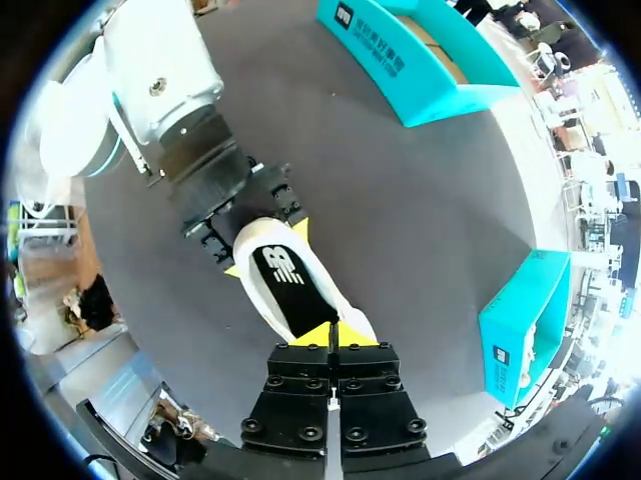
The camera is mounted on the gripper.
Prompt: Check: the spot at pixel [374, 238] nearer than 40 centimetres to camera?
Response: Yes

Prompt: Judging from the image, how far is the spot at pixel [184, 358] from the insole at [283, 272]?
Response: 26.5 centimetres

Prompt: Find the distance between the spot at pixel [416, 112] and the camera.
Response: 26.4 centimetres

